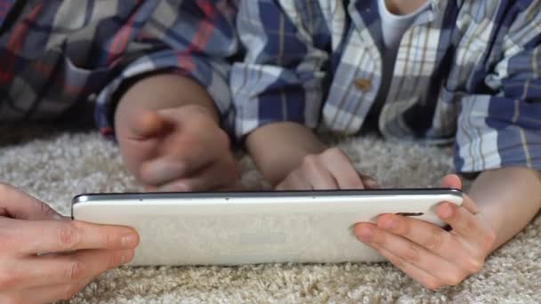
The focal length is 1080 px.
From the camera, how far is the white tablet at <256, 223>, in meters? Digits only.
0.689
Camera distance of pixel <520, 180>, in meters? Digits only.
0.819
How far does the white tablet at <256, 223> sit from pixel <353, 132>, in meters? Digits only.
0.295
Checking: how far is pixel <423, 48> from my camera right now, in meters? Digits only.
0.894
Tell me how far into the scene pixel <353, 132> sits, measured from the camera. Report lengths in meters. Digits only.
0.964
Determine the distance from pixel <423, 48> to pixel <30, 121>. Report lengths in meters. Digits only.
0.362
